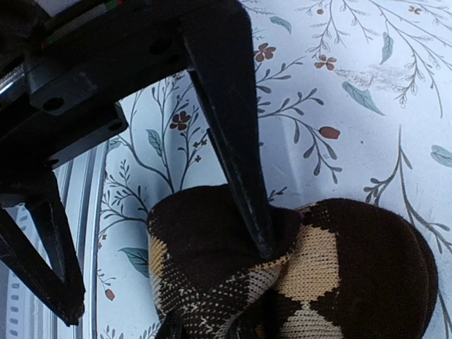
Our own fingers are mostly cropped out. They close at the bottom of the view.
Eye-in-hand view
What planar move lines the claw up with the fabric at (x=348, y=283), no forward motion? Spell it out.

Five centimetres right, two centimetres up

